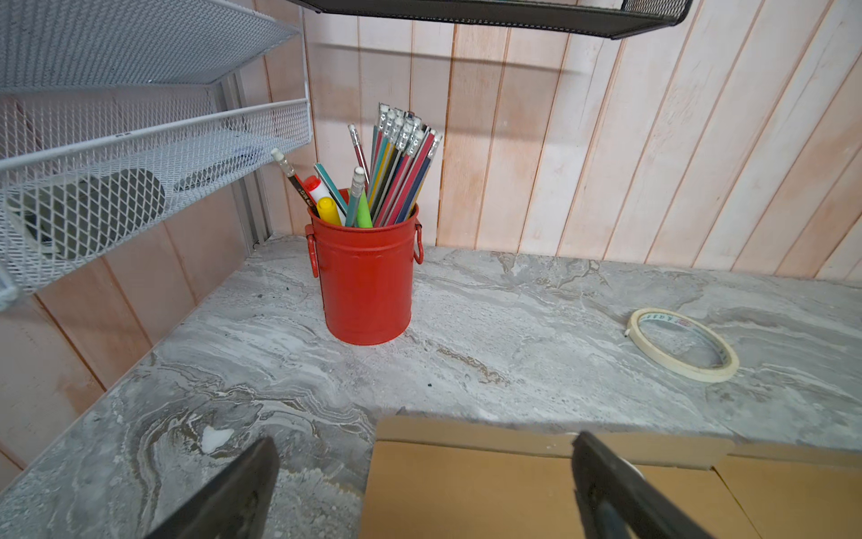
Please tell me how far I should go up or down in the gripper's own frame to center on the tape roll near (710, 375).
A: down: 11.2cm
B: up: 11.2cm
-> A
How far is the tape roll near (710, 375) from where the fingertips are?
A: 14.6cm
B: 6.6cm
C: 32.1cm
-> C
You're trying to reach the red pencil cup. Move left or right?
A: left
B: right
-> A
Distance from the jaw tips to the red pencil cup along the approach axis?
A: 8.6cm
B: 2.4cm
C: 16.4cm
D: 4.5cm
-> C
